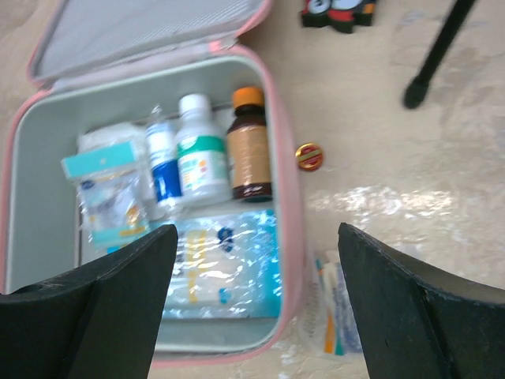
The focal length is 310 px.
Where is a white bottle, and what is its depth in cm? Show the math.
Pixel: (200, 138)
Edge pixels: (177, 152), (224, 146)
Size in pixels = sqrt((224 - 177)^2 + (152 - 146)^2) = 47 px
True size ≈ 4.2 cm
Distance from the camera = focal length * true size / size in pixels = 310 * 4.2 / 47 = 27.7 cm
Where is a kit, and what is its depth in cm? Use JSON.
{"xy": [111, 59], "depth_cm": 26.6}
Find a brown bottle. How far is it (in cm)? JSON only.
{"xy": [248, 137], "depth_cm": 25.7}
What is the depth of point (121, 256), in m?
0.101
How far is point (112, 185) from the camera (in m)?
0.293
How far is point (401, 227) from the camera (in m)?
0.265
